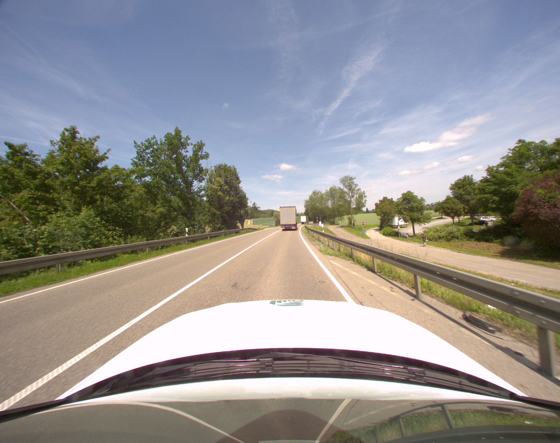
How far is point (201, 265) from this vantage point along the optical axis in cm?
764

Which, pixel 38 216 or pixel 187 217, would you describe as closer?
pixel 38 216

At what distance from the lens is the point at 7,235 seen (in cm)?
752

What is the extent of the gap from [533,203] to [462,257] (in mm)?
6933

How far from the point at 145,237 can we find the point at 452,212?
56230 mm

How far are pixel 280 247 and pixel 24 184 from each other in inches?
526

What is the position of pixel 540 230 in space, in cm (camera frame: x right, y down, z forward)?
(2207, 91, 1806)

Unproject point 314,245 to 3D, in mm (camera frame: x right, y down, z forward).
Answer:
(1963, 1587, 13518)

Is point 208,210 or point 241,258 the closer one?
point 241,258

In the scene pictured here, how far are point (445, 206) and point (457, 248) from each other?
26593mm

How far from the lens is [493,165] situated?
27986mm

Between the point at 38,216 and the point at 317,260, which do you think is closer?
the point at 317,260

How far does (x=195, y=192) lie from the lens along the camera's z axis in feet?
89.1

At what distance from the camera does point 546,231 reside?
17.9 metres

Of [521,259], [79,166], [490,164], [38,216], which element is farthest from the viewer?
[490,164]

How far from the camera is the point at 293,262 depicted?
7.72 meters

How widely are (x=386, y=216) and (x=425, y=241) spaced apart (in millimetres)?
29348

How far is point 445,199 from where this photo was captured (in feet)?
155

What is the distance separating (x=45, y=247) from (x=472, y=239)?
42.8m

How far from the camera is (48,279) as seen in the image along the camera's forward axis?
19.1ft

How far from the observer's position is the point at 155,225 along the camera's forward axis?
57.8 ft

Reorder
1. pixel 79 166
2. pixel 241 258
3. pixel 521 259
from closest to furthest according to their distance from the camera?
1. pixel 241 258
2. pixel 79 166
3. pixel 521 259

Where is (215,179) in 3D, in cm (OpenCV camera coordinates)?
(-1013, -604, 3126)
